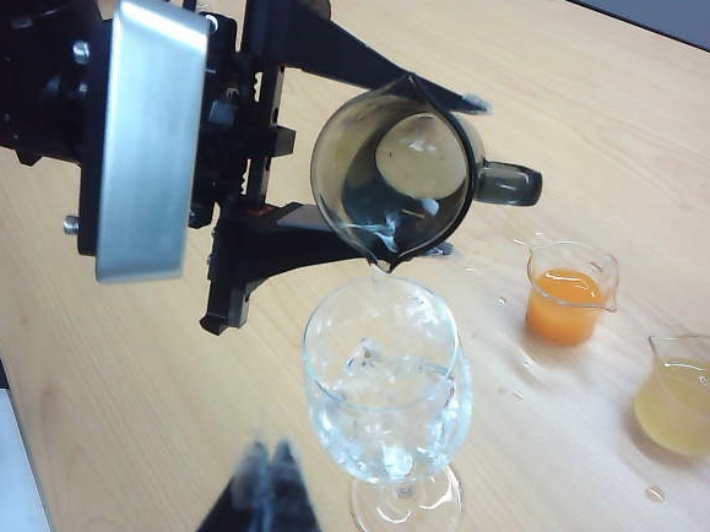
Question: Is the gripper currently to the right of the measuring cup at [673, 400], so that it must move left? True or false?
Answer: False.

Question: Given the gripper's current pointing direction, how far ahead of the fingertips is the measuring cup at [673, 400]? In centimetres, please. Number only.
Answer: 18.9

